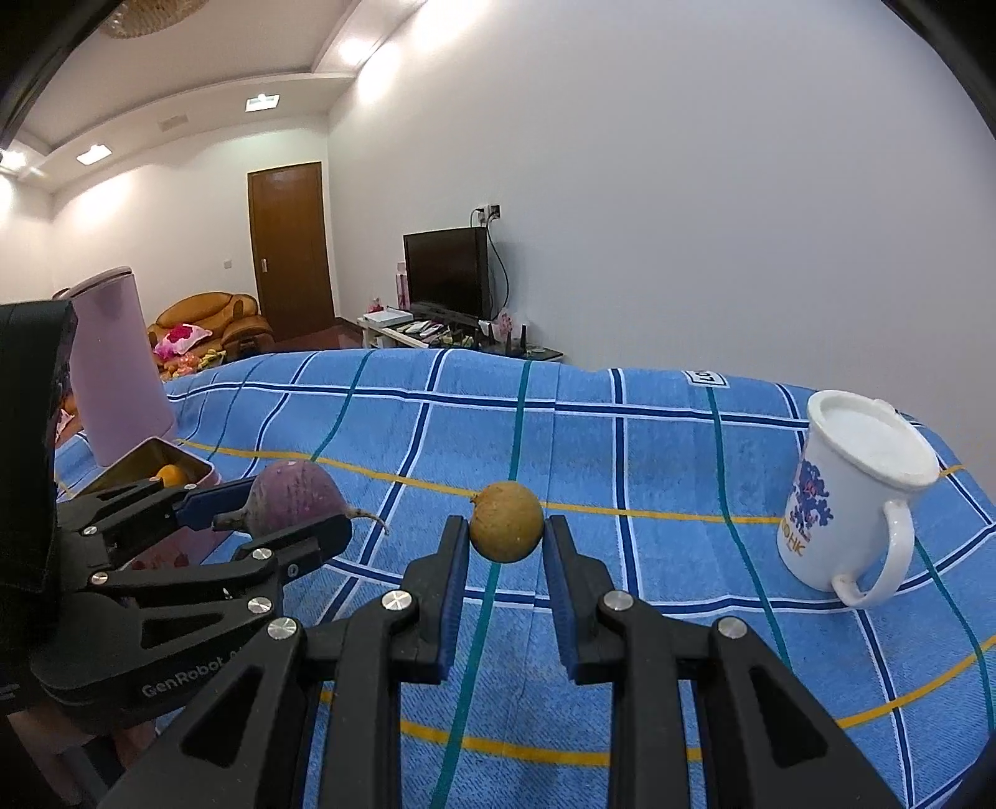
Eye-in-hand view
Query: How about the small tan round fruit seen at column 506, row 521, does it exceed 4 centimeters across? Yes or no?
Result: No.
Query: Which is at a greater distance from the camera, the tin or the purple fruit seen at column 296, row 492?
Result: The tin.
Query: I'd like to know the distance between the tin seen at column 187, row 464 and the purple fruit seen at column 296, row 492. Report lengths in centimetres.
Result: 20.9 centimeters.
